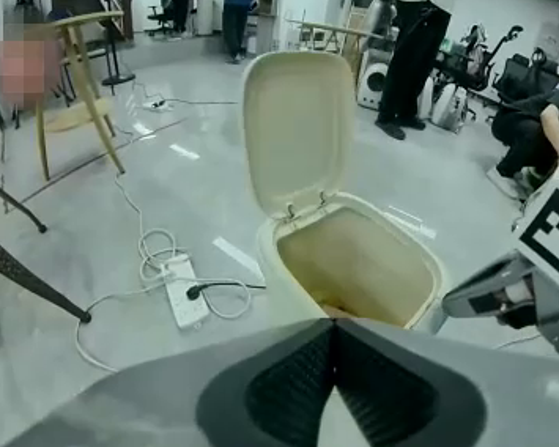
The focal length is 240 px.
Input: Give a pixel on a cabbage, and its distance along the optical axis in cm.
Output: Can't see any cabbage
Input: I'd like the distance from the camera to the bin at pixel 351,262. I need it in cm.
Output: 47.5 centimeters
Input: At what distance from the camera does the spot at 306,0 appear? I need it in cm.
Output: 290.9 centimeters
